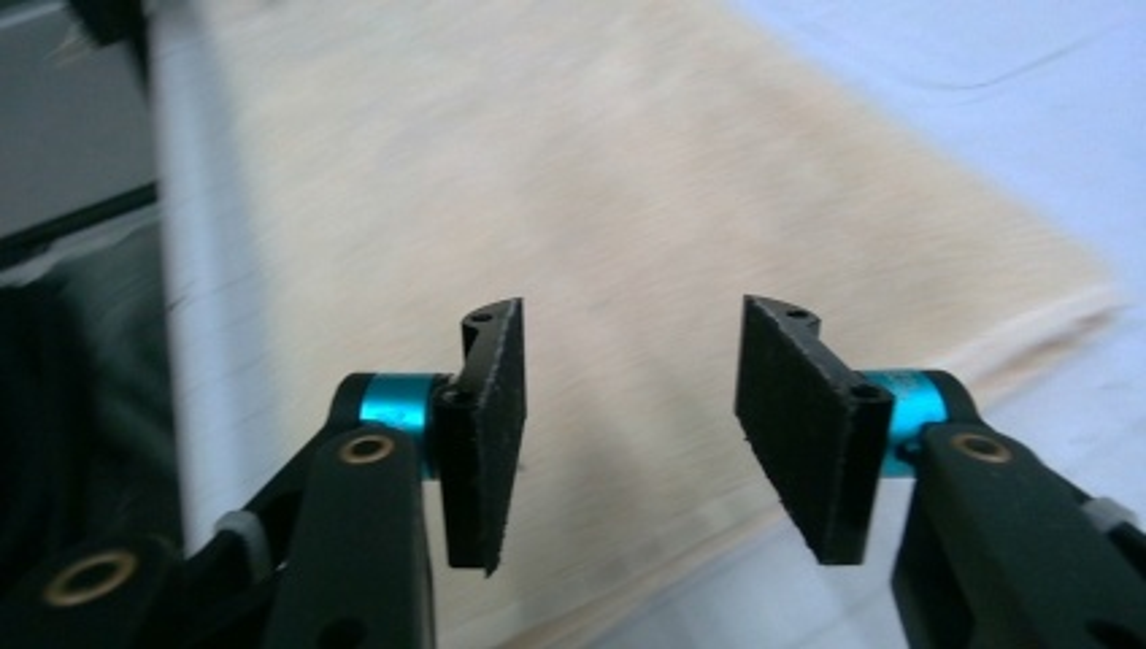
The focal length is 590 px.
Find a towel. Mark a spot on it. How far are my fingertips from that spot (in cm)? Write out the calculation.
Where the fingertips would meet: at (618, 358), depth ≈ 11.2 cm
Towel: at (541, 204), depth ≈ 20.7 cm
Forward = object depth - fingertip depth = 20.7 - 11.2 = 9.5 cm
Right of the fingertips ≈ -1.9 cm
Down from the fingertips ≈ -4.9 cm
Distance = √(forward² + right² + down²) = √(9.5² + (-1.9)² + (-4.9)²) = 10.9 cm
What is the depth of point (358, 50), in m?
0.291
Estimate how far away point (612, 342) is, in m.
0.170
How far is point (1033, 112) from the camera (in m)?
0.202
